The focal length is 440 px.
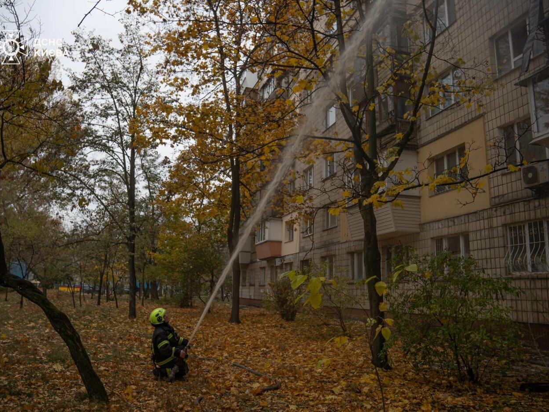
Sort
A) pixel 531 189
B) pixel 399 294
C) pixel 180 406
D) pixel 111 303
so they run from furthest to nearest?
pixel 111 303 > pixel 531 189 > pixel 399 294 > pixel 180 406

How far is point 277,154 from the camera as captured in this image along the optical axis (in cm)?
1123

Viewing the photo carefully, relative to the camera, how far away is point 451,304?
6.98 m

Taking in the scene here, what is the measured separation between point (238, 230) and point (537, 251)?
437 inches

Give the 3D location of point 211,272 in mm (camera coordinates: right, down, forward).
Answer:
(-3521, 3730, 24609)

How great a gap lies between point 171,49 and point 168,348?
8.01m

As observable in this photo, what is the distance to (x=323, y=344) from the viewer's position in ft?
40.6

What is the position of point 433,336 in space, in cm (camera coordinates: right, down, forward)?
(253, 208, 700)

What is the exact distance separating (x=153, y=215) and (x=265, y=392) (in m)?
13.4

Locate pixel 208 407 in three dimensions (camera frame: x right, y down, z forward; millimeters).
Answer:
(-997, 3037, 6593)

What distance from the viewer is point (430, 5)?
608 inches

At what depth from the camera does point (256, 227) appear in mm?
30588

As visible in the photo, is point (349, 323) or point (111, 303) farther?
point (111, 303)

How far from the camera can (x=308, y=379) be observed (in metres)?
8.16

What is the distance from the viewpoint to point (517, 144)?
1207cm

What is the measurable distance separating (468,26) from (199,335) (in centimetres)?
1315

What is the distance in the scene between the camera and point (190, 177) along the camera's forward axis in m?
17.0

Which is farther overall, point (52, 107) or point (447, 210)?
point (447, 210)

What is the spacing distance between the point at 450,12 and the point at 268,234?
57.7 ft

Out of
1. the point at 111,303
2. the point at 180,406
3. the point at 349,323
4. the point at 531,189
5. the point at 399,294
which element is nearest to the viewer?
the point at 180,406

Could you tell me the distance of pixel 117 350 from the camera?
34.7 ft

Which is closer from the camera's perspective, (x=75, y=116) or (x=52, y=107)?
(x=52, y=107)

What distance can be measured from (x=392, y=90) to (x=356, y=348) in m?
10.6
